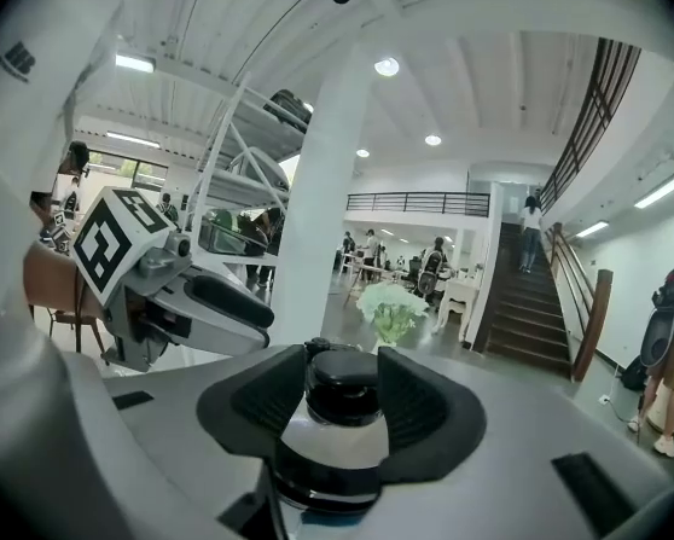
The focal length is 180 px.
Question: What depth does the camera see the spot at (433,115) at (meters)?
Answer: 3.94 m or so.

Question: Is it more than 10 m from the camera to the spot at (424,184)?
Answer: Nope.

Question: Work out how far the spot at (344,335) is from the camera's viewpoint. Answer in meters.
Answer: Its depth is about 2.13 m.

Question: Estimate the real-world distance between the spot at (338,208) and the spot at (424,184). Answer in meters.
Answer: Roughly 6.36 m.

Question: How far is the spot at (220,212) from where the picture was taken (meters)?
Answer: 0.89 m.

Question: What is the depth value of the spot at (466,173) (meters)?
Answer: I'd say 4.80 m.

Question: Which is farther away in this picture, the spot at (338,208) or the spot at (424,222)?
Answer: The spot at (424,222) is more distant.

Question: I'd like to know the distance between the spot at (424,222) and the spot at (220,212). Answer in meters.
Answer: About 6.34 m.

